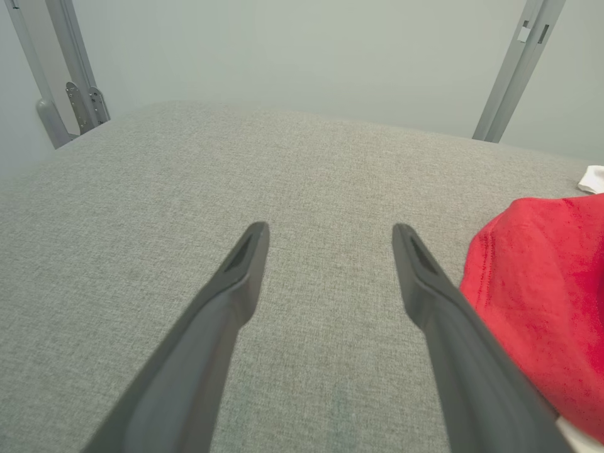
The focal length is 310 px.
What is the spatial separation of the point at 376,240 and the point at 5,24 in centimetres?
82.1

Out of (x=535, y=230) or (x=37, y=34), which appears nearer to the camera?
(x=535, y=230)

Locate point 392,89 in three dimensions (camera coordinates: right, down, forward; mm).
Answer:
(204, -309, 672)

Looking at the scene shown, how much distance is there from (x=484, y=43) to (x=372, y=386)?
0.70 m

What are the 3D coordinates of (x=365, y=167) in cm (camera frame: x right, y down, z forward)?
(6.4, -6.1, 31.0)

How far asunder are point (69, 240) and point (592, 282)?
0.36 metres

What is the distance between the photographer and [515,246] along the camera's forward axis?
20.1 centimetres

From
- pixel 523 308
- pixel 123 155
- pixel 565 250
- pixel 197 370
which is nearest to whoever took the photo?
pixel 197 370

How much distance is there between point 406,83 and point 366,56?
0.11 metres

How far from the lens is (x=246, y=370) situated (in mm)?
167

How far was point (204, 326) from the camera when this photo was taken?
0.228ft

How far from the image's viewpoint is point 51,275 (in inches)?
8.04

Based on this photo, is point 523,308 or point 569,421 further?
point 523,308

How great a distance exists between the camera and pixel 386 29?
0.60 meters

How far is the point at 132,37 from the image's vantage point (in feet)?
2.32

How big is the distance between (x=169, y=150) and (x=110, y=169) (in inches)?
2.25

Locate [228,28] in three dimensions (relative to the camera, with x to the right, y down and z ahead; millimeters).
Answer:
(-160, -430, 657)

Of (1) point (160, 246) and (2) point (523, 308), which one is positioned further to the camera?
(1) point (160, 246)

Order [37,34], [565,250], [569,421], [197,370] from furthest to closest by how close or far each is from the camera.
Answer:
[37,34] > [565,250] > [569,421] > [197,370]

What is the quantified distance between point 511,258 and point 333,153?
0.20m

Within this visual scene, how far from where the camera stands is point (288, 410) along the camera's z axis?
0.509 feet

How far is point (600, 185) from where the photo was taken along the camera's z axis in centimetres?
30.1

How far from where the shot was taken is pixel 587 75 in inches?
22.72
